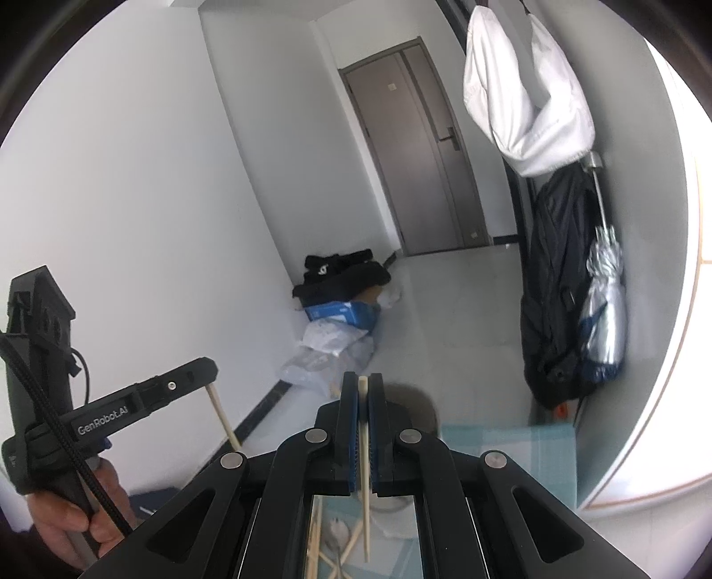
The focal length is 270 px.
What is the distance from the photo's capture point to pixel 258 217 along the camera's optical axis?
1.23m

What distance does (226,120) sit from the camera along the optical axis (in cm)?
102.0

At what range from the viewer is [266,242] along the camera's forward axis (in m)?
1.28

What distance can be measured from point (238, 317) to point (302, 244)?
2.042 ft

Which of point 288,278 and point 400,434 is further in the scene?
point 288,278

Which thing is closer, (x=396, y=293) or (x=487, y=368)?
(x=487, y=368)

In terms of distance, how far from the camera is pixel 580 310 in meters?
0.32

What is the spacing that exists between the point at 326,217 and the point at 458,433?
1.66m

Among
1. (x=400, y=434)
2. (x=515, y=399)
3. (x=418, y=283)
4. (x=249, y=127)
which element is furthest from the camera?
(x=418, y=283)

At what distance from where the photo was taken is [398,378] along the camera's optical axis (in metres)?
1.15

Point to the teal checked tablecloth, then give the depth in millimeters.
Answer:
(540, 459), 269 millimeters

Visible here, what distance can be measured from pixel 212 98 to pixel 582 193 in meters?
1.56

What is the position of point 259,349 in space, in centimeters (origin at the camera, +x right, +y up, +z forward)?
(-48.5, -18.4, 120.9)

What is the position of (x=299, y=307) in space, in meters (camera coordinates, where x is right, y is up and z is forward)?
(-0.343, 0.014, 1.440)

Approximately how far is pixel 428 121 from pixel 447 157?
14.14 inches

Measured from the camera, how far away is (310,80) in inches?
63.22

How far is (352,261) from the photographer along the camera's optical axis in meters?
1.54

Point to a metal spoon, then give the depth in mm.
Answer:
[334,532], 277 mm

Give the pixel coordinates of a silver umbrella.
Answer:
(603,320)

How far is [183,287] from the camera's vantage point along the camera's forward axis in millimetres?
909
